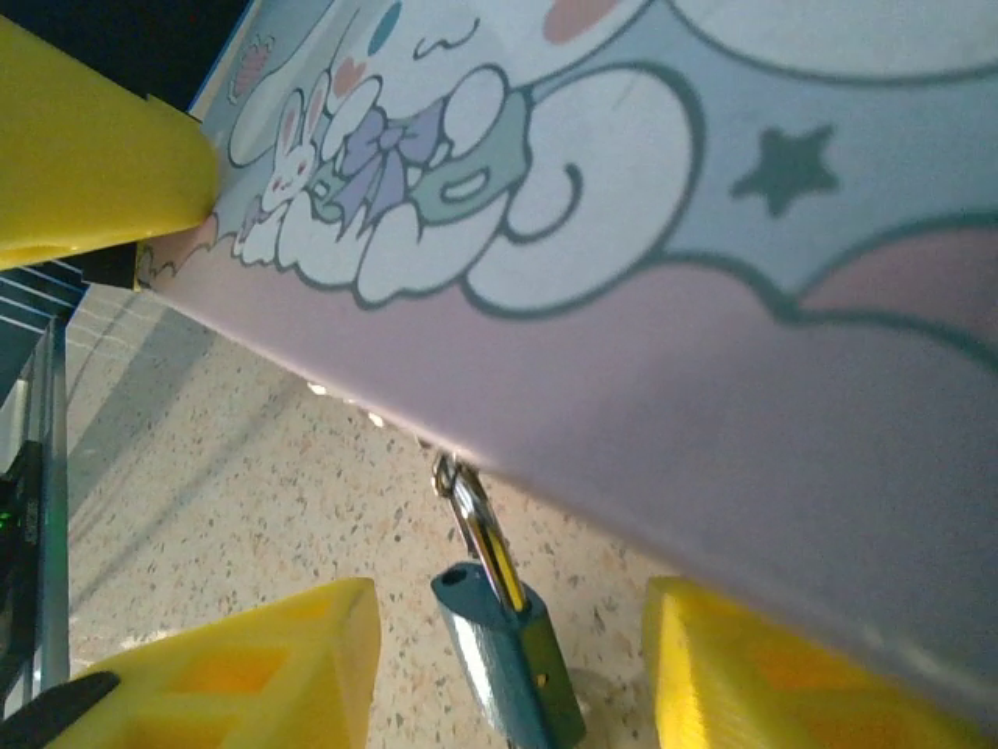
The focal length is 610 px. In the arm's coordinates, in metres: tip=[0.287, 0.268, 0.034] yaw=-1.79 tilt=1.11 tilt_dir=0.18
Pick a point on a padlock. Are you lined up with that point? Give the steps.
Padlock: at (496, 617)
Spot straight below the gripper: (510, 607)
Gap right in the image: about -0.003 m
Gap up in the image: about -0.002 m
Image right, in the arm's axes = (cos(yaw), sin(yaw)) = (cos(-1.79), sin(-1.79)) = (-0.217, -0.976)
Image up, in the arm's axes = (-sin(yaw), cos(yaw)) = (0.976, -0.217)
Move = gap right * image right + gap up * image up = -0.003 * (-0.217, -0.976) + (-0.002) * (0.976, -0.217) = (-0.001, 0.003) m
Target = tip + move = (0.287, 0.268) + (-0.001, 0.003) = (0.286, 0.271) m
Distance to move = sqrt((-0.001)^2 + 0.003^2) = 0.003 m
Lined up (within 0.02 m)? 0.003 < 0.02, so yes
